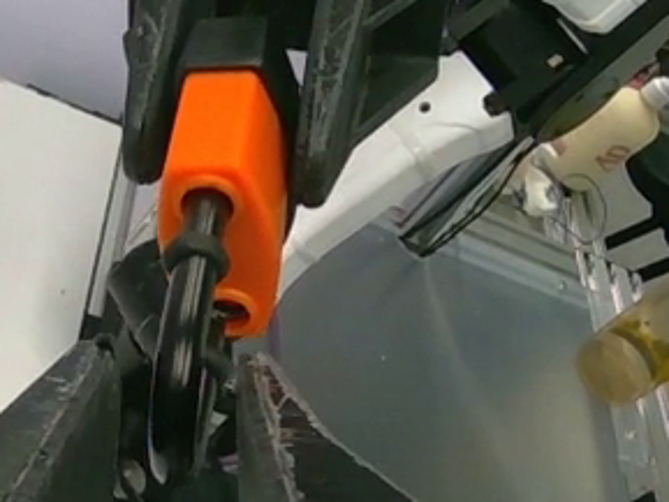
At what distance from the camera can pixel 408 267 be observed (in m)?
0.96

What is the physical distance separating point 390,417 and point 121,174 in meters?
0.30

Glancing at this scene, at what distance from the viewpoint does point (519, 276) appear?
103.6cm

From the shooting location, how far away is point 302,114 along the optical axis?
179mm

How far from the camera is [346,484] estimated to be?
0.09 meters

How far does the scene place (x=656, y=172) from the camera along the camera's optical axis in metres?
1.68

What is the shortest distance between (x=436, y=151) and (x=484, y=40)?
0.223 ft

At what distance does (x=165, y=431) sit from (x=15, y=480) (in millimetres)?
49

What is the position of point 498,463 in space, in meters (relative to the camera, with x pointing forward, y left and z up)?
(0.864, -0.134, -0.178)

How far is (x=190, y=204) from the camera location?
15.6 centimetres

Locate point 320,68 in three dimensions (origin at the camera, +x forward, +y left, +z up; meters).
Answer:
(0.181, 0.003, 0.033)

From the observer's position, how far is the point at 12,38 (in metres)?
0.84

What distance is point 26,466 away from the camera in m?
0.09

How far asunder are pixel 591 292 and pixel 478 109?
21.14 inches

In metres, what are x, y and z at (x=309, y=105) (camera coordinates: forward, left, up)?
(0.179, 0.005, 0.026)

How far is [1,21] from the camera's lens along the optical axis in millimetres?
834
